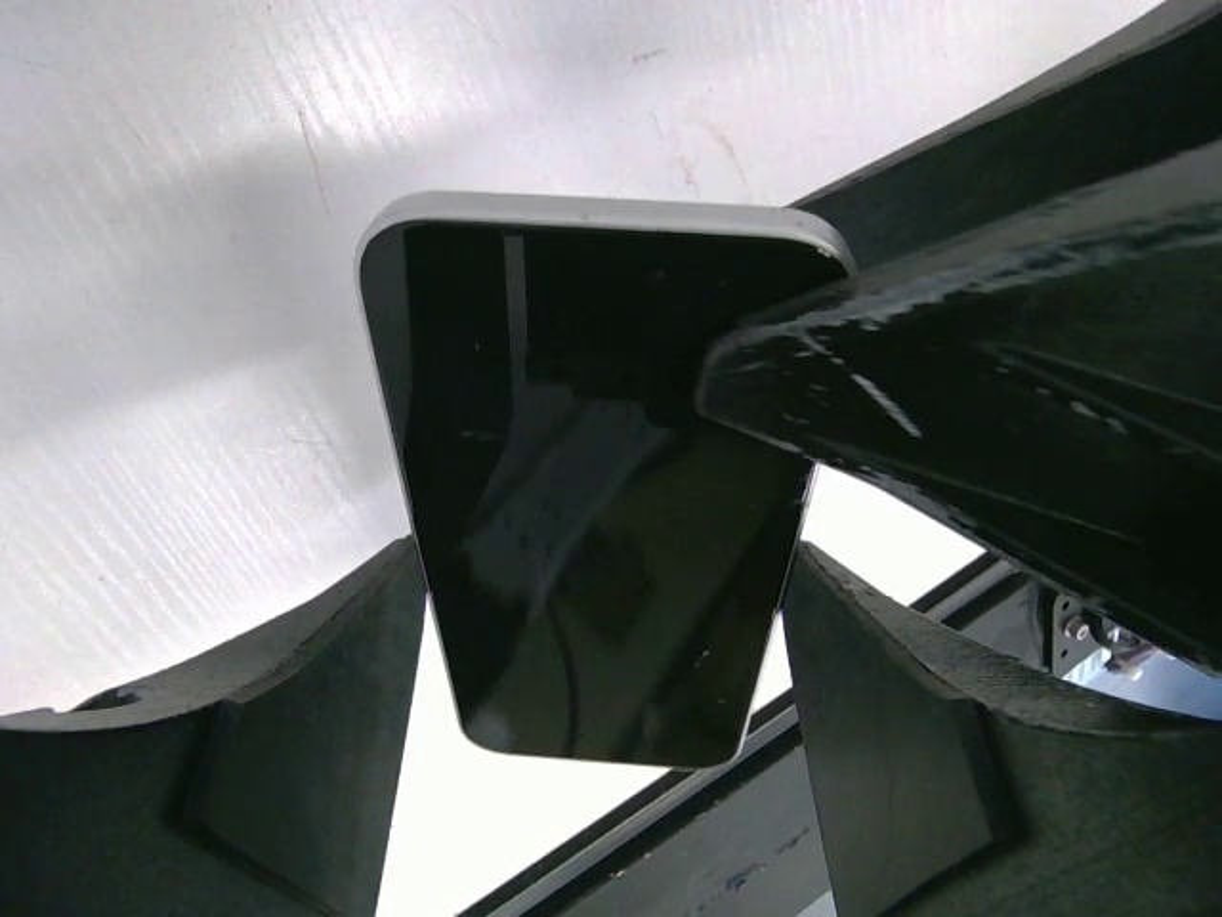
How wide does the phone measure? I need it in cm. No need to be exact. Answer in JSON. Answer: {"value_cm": 7}
